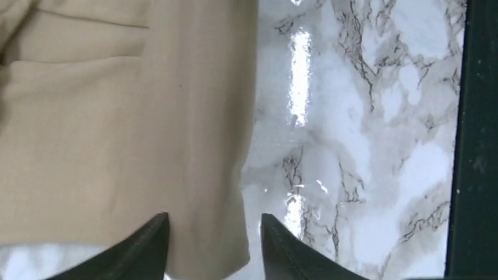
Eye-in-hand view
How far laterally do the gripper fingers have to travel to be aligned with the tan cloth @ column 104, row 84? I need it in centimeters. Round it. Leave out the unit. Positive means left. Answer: 7
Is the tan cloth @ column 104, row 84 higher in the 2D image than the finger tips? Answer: yes
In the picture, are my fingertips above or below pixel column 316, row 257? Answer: above
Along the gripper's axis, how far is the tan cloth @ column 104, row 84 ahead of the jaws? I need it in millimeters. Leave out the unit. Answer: 95
